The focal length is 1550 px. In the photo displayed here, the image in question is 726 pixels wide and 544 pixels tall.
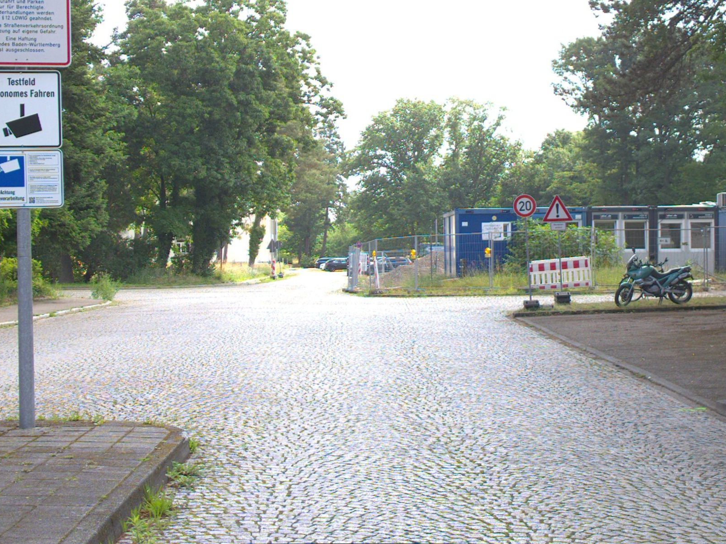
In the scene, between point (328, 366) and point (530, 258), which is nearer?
point (328, 366)

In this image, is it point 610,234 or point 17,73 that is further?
point 610,234

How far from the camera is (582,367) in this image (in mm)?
22004

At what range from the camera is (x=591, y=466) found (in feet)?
38.9

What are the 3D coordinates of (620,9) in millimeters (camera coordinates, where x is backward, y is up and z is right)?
(-42378, 7103, 7000)

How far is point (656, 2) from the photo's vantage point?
3918cm

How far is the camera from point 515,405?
652 inches

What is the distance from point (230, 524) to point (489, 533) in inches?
58.5

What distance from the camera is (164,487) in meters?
9.59

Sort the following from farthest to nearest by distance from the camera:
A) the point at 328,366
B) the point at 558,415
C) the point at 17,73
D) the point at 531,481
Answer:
the point at 328,366 > the point at 558,415 > the point at 17,73 > the point at 531,481

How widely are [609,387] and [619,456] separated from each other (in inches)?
255

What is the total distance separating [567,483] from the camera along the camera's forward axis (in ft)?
35.7

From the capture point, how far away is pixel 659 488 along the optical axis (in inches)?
426

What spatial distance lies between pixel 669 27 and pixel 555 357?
57.2ft

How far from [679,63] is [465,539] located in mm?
36296

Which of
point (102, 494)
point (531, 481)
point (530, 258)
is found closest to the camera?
point (102, 494)

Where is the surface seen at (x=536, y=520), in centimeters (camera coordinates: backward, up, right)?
(-935, -148, 104)

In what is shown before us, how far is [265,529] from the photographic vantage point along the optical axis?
344 inches

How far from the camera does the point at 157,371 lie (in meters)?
19.6

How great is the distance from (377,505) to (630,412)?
688 centimetres

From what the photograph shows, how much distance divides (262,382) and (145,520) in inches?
381

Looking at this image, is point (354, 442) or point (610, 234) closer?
point (354, 442)

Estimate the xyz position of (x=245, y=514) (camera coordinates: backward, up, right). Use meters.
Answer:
(-9.23, -1.43, -0.70)
